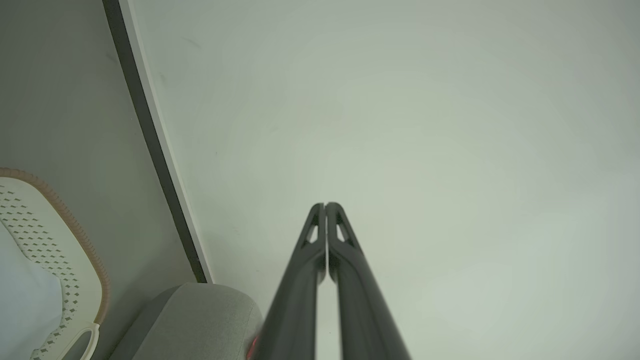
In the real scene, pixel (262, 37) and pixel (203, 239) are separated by 66.5 centimeters, point to point.
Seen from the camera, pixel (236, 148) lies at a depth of 68.6 centimeters.
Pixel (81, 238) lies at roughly 35.2 centimeters from the camera.
